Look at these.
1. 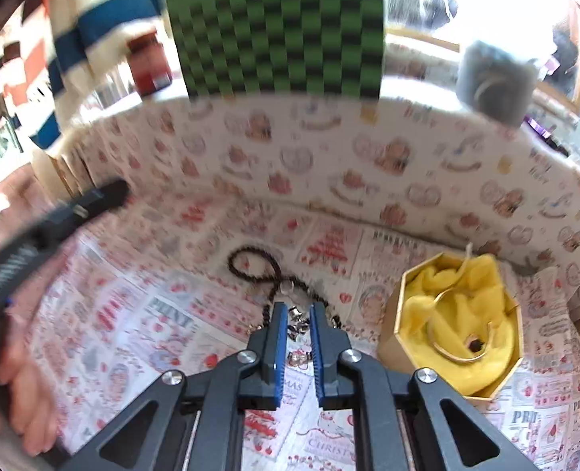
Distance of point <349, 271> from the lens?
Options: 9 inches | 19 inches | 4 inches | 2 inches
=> 9 inches
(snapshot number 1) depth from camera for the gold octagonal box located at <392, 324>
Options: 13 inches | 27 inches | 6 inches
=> 6 inches
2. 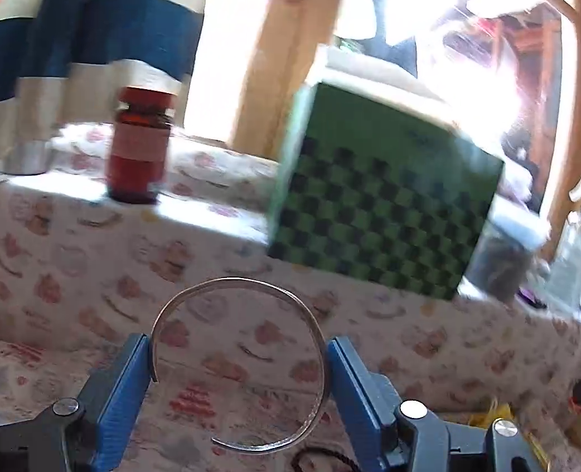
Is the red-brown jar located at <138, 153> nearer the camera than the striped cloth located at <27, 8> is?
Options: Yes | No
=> No
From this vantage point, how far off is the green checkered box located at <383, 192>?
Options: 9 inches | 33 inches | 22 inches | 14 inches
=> 9 inches
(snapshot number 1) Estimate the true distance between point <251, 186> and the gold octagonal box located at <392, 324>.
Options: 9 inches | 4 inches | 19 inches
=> 9 inches
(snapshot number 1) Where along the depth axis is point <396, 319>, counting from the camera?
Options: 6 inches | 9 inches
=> 6 inches
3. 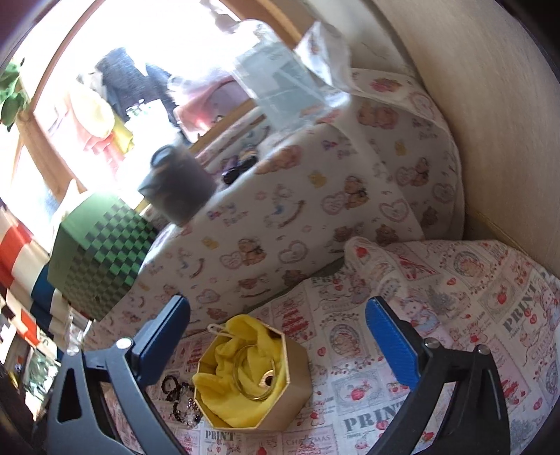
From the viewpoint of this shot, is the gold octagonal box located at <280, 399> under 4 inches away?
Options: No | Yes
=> No
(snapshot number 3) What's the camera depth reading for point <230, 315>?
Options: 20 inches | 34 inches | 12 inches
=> 12 inches
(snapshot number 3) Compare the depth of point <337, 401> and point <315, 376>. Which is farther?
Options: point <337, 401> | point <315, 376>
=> point <315, 376>
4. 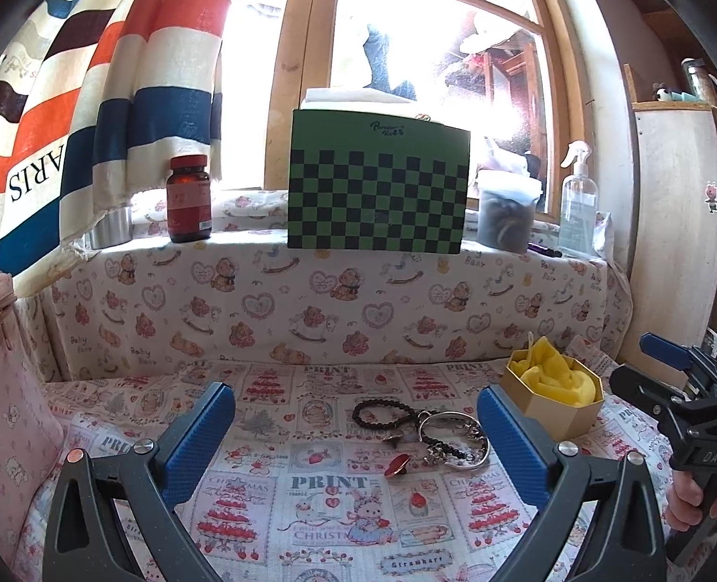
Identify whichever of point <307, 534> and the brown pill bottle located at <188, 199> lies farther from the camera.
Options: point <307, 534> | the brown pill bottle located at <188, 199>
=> the brown pill bottle located at <188, 199>
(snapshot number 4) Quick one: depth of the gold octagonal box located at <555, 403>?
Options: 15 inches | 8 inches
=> 8 inches
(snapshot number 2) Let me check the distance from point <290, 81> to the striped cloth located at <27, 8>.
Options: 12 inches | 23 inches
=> 12 inches
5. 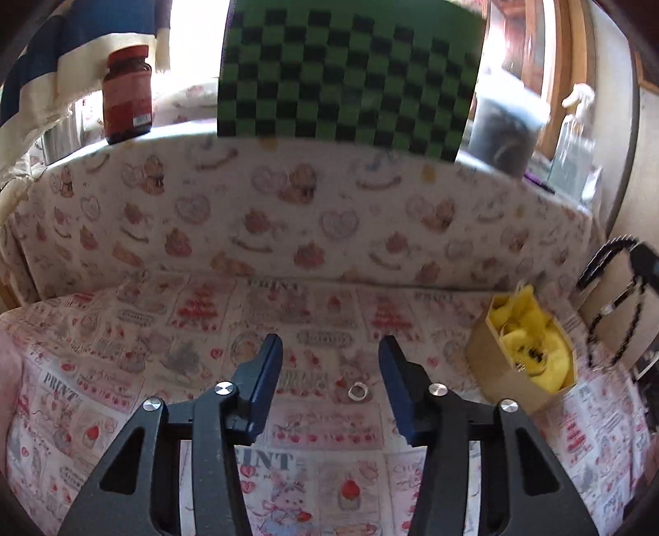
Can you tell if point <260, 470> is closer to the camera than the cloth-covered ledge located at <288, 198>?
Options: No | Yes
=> Yes
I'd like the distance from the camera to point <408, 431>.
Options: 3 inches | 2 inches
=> 3 inches
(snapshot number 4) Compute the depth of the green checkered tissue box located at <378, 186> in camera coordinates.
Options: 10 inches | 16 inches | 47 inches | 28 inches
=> 10 inches
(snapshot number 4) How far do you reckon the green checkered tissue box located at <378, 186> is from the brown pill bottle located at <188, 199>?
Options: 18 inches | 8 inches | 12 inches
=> 8 inches
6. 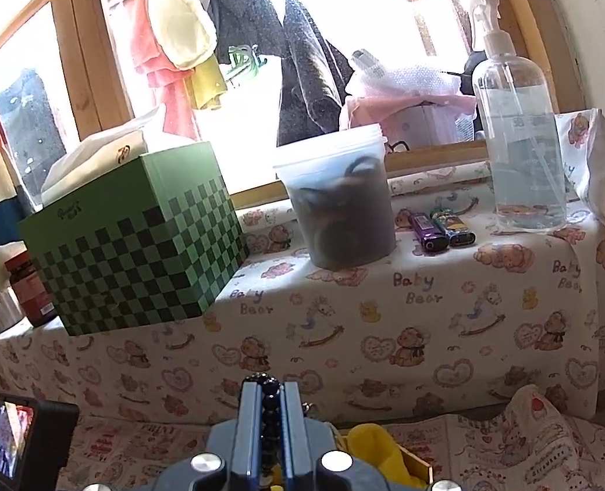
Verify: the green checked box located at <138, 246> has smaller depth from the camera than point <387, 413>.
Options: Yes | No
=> Yes
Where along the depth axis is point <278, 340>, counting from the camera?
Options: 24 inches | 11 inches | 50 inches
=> 11 inches
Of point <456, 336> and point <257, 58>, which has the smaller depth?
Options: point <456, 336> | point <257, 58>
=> point <456, 336>
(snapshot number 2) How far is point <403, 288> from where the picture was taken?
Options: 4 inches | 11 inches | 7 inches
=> 11 inches
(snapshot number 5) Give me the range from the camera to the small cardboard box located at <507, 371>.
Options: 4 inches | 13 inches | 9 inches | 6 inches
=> 6 inches
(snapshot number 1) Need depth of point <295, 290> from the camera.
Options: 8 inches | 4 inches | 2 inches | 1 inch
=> 8 inches
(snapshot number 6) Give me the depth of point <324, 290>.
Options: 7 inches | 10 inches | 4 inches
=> 10 inches
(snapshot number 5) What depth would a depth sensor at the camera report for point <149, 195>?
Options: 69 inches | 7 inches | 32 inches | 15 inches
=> 7 inches
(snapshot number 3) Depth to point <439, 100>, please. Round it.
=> 5 inches.
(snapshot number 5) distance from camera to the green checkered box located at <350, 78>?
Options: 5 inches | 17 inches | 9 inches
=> 5 inches
